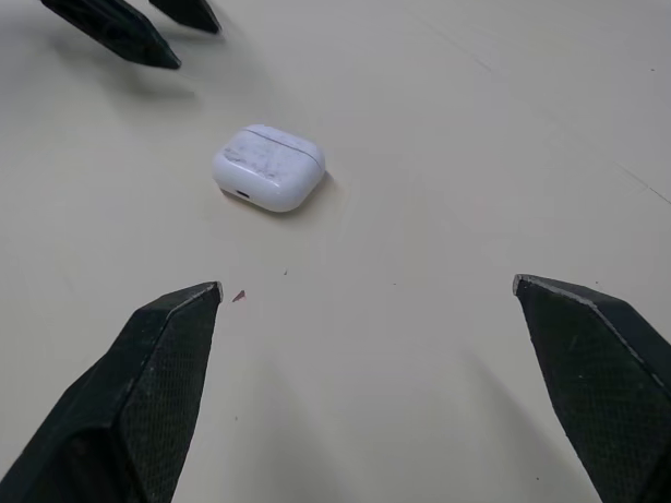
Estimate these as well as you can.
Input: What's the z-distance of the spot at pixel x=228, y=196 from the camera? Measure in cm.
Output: 21.7cm
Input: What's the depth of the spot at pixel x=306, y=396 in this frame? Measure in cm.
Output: 14.4cm
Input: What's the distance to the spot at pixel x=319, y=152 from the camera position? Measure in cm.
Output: 21.2cm
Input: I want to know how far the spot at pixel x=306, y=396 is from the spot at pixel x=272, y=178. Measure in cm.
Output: 10.1cm
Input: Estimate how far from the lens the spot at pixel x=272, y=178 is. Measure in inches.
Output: 7.8in
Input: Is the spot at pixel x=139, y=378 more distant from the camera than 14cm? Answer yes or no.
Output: No
